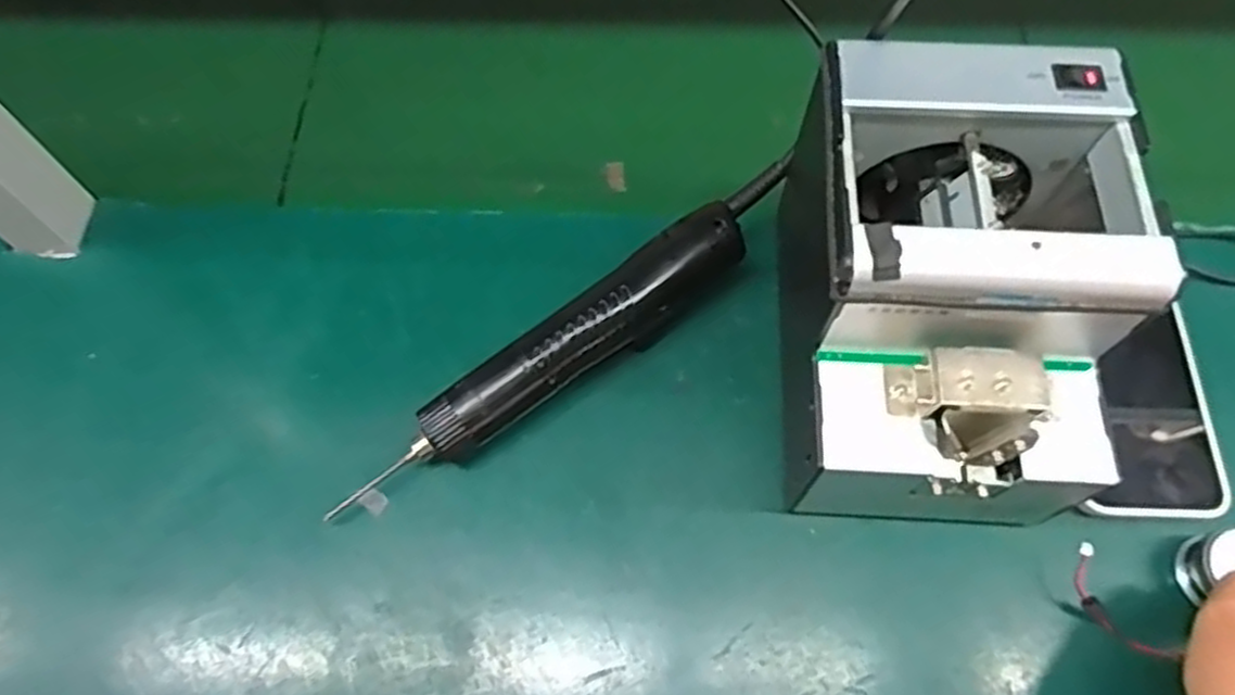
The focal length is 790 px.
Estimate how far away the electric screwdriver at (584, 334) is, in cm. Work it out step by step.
Edges: (322, 518), (771, 188)
Real size across the line of sight ≈ 29.9 cm
Apparent size = sqrt((771 - 322)^2 + (518 - 188)^2) = 557 px
Distance = focal length * real size / apparent size = 790 * 29.9 / 557 = 42.4 cm
